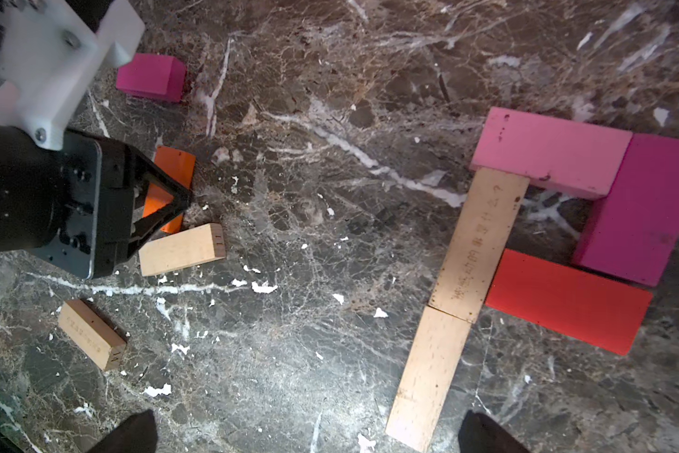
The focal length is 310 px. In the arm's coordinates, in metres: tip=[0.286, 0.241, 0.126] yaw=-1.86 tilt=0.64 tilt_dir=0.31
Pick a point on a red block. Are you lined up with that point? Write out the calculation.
Red block: pixel (567, 301)
Spot straight below the gripper: (374, 344)
Offset right in the picture ~ 0.095 m
Offset up in the picture ~ 0.031 m
Picture right, in the arm's axes = (cos(yaw), sin(yaw)) = (cos(-1.86), sin(-1.86)) = (-0.285, -0.958)
Picture up, in the arm's axes = (-sin(yaw), cos(yaw)) = (0.958, -0.285)
Move = offset right * picture right + offset up * picture up = 0.095 * (-0.285, -0.958) + 0.031 * (0.958, -0.285) = (0.003, -0.100) m
Goal = tip + move = (0.286, 0.241) + (0.003, -0.100) = (0.289, 0.141) m
Length of the move = sqrt(0.003**2 + (-0.100)**2) = 0.100 m
Lined up (within 0.02 m)? 0.100 >= 0.02, so no
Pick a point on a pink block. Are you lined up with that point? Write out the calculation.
Pink block: pixel (548, 157)
Spot straight below the gripper: (374, 344)
Offset right in the picture ~ 0.088 m
Offset up in the picture ~ 0.097 m
Picture right, in the arm's axes = (cos(yaw), sin(yaw)) = (cos(-1.86), sin(-1.86)) = (-0.285, -0.958)
Picture up, in the arm's axes = (-sin(yaw), cos(yaw)) = (0.958, -0.285)
Move = offset right * picture right + offset up * picture up = 0.088 * (-0.285, -0.958) + 0.097 * (0.958, -0.285) = (0.068, -0.112) m
Goal = tip + move = (0.286, 0.241) + (0.068, -0.112) = (0.354, 0.129) m
Length of the move = sqrt(0.068**2 + (-0.112)**2) = 0.131 m
Lined up (within 0.02 m)? 0.131 >= 0.02, so no
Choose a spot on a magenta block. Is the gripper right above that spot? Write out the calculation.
Magenta block: pixel (643, 210)
Spot straight below the gripper: (374, 344)
Offset right in the picture ~ 0.124 m
Offset up in the picture ~ 0.071 m
Picture right, in the arm's axes = (cos(yaw), sin(yaw)) = (cos(-1.86), sin(-1.86)) = (-0.285, -0.958)
Picture up, in the arm's axes = (-sin(yaw), cos(yaw)) = (0.958, -0.285)
Move = offset right * picture right + offset up * picture up = 0.124 * (-0.285, -0.958) + 0.071 * (0.958, -0.285) = (0.033, -0.139) m
Goal = tip + move = (0.286, 0.241) + (0.033, -0.139) = (0.319, 0.102) m
Length of the move = sqrt(0.033**2 + (-0.139)**2) = 0.143 m
Lined up (within 0.02 m)? 0.143 >= 0.02, so no
